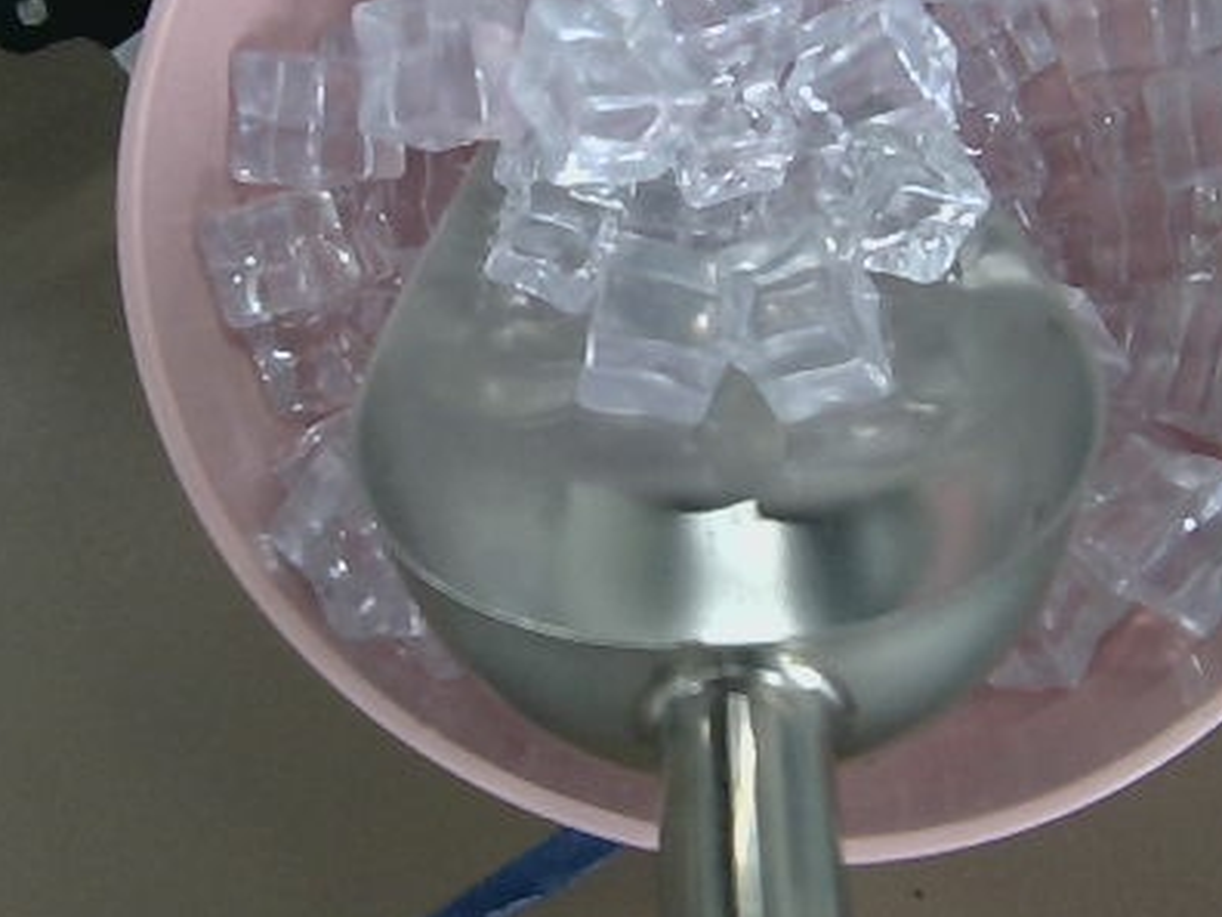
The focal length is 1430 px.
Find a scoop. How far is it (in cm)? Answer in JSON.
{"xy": [729, 597], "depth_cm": 15.3}
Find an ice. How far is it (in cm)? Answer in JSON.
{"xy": [433, 41], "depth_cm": 23.3}
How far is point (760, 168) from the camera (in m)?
0.212
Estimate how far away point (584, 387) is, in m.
0.179
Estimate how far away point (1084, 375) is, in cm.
17.9
